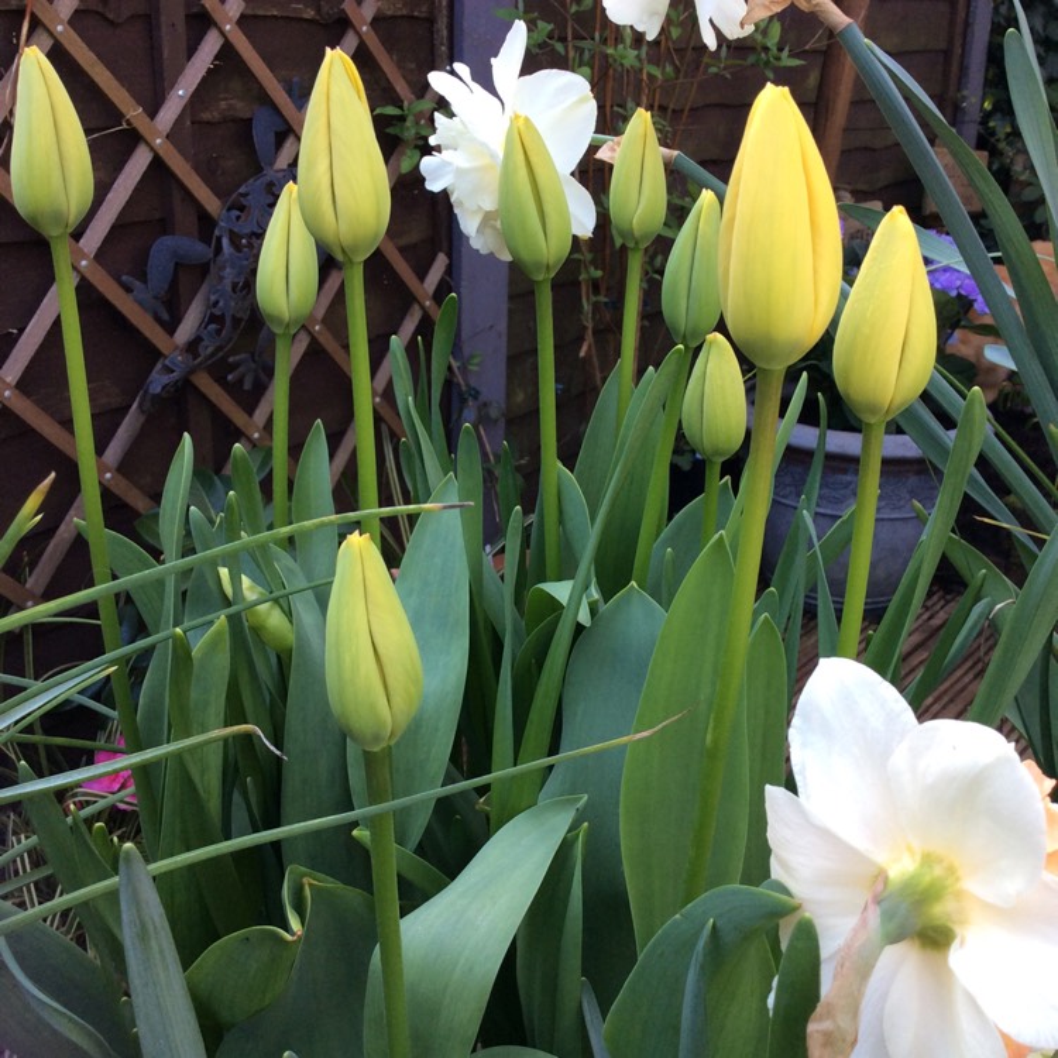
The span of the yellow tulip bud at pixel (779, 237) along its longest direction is 65 millimeters.
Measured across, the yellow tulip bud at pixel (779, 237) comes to 28 millimeters.
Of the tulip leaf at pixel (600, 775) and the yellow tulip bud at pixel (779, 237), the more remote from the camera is the tulip leaf.
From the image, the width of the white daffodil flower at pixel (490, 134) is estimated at 75 millimeters.
